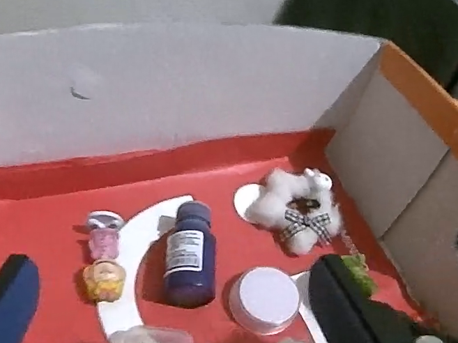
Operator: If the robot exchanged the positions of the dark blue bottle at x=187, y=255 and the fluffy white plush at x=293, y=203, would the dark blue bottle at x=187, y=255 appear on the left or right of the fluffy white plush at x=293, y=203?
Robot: Right
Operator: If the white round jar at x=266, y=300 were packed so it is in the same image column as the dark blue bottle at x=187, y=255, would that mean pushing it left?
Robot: Yes
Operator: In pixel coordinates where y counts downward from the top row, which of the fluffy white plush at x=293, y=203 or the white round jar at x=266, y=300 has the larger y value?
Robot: The white round jar
